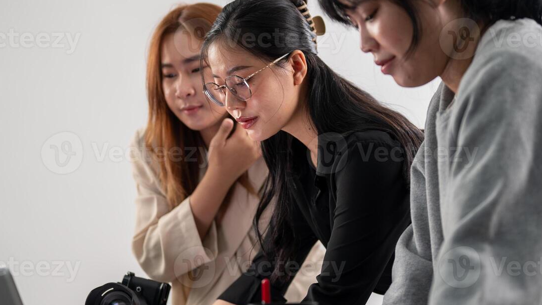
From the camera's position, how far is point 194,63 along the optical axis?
84.4 inches

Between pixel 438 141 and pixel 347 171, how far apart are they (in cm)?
46

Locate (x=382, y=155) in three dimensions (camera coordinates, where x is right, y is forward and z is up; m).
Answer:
(0.20, 1.38, -0.01)

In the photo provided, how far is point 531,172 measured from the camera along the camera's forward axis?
0.69m

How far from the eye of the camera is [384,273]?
59.9 inches

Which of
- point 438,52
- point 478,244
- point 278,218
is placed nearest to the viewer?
point 478,244

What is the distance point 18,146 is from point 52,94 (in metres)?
0.22

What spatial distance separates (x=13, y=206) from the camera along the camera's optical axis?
8.62ft

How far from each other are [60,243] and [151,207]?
57 centimetres

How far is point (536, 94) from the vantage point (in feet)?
2.37

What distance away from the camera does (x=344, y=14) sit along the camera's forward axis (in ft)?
3.15

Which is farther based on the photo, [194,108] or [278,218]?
[194,108]

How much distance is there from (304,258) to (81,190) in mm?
1213

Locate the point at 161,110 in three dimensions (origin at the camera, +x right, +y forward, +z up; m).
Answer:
(-0.32, 2.23, 0.12)

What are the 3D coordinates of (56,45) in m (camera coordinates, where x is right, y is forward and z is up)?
(-0.76, 2.72, 0.38)

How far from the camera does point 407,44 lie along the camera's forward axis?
0.88m

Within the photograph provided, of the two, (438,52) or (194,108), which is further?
(194,108)

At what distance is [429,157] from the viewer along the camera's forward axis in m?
0.99

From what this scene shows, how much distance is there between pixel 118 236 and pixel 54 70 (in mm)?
629

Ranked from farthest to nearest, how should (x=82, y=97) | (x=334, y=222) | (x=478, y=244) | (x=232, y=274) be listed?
(x=82, y=97), (x=232, y=274), (x=334, y=222), (x=478, y=244)

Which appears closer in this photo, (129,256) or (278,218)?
(278,218)

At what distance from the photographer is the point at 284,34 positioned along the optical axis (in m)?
1.53

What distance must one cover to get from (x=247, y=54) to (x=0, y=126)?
143 centimetres
